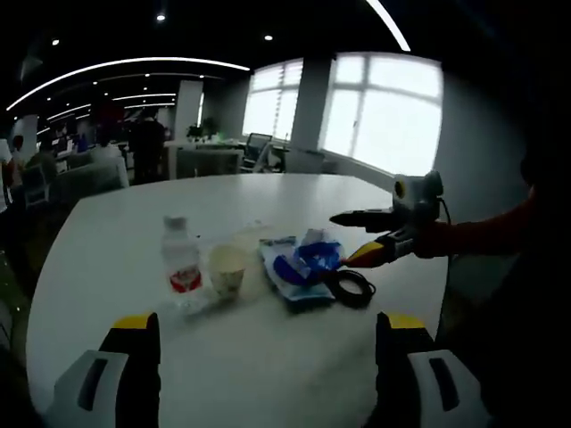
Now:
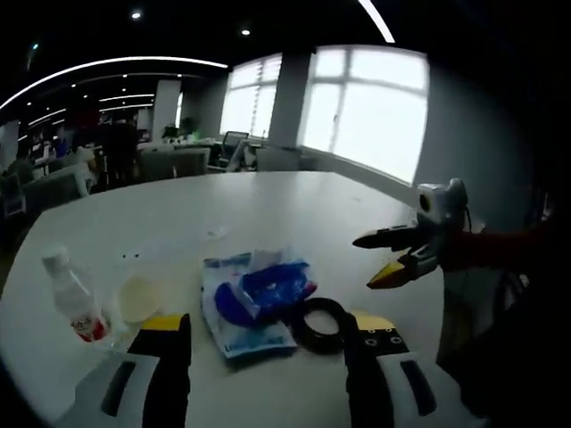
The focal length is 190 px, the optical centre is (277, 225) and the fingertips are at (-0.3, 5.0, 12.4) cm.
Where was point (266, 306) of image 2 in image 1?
[314, 270]
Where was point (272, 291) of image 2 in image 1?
[317, 260]
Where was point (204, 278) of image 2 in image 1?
[263, 252]
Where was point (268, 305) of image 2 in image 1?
[315, 269]
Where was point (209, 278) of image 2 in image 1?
[267, 252]
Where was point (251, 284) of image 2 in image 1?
[303, 254]
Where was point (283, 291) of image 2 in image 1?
[323, 261]
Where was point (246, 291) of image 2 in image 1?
[301, 257]
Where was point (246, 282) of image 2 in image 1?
[300, 252]
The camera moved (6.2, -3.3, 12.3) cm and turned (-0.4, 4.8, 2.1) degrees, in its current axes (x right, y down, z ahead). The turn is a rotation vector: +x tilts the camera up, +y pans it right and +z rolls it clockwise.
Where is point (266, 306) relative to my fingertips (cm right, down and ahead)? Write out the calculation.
Match in image 1: (314, 270)
Lens distortion: too large to triangulate
Depth ≈ 25.6 cm
Right of the camera ≈ -1.7 cm
Down from the camera ≈ 11.7 cm
Offset = (right, down, depth) - fingertips = (-1.7, 11.7, 25.6) - (-0.3, 5.0, 12.4) = (-1.4, 6.7, 13.2) cm
Would the fingertips close on that exact spot? no
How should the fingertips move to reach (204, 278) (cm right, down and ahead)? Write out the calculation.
Match in image 1: (263, 252)
Lens distortion: too large to triangulate
Depth ≈ 32.3 cm
Right of the camera ≈ -13.5 cm
Down from the camera ≈ 9.9 cm
Offset = (right, down, depth) - fingertips = (-13.5, 9.9, 32.3) - (-0.3, 5.0, 12.4) = (-13.2, 4.9, 19.9) cm
Would the fingertips close on that exact spot? no
